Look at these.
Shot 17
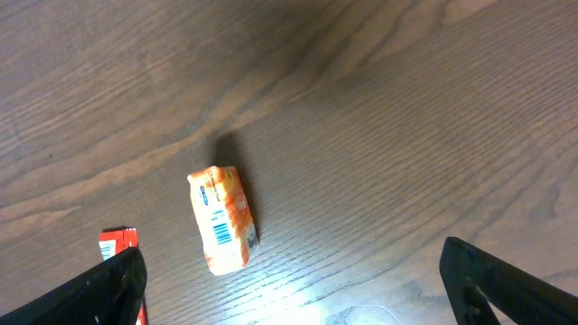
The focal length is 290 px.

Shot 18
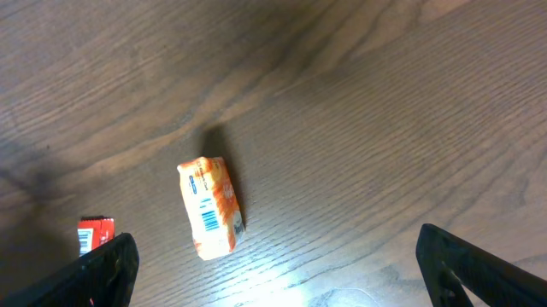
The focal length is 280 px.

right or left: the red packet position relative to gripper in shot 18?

left

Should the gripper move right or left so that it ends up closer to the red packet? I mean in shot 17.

left

